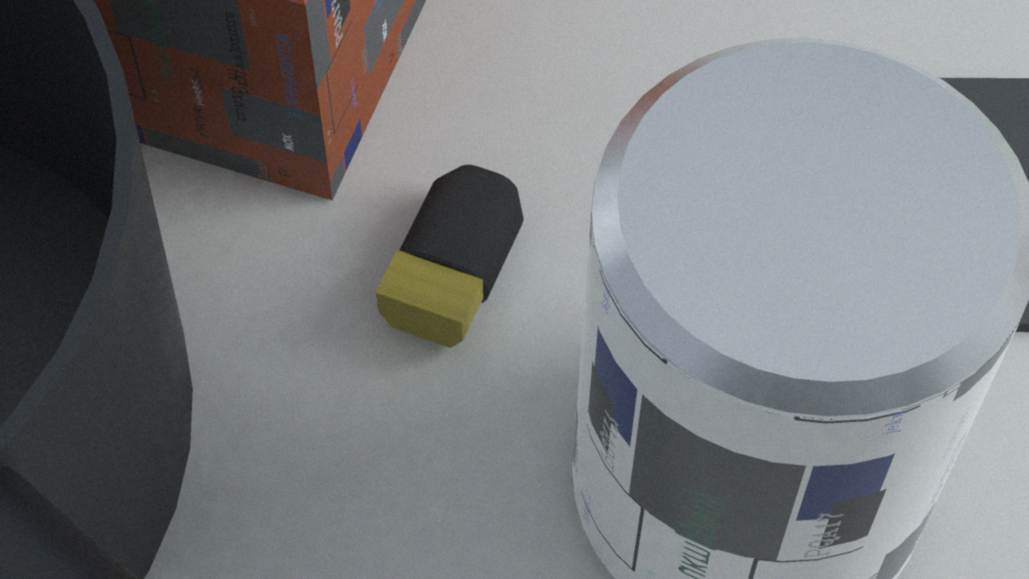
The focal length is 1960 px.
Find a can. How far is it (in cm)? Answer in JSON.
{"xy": [790, 313], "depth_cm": 31.0}
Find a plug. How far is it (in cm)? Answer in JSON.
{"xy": [451, 255], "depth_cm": 42.5}
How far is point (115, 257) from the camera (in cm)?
33.2
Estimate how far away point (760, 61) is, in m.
0.335
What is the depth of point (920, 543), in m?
0.409
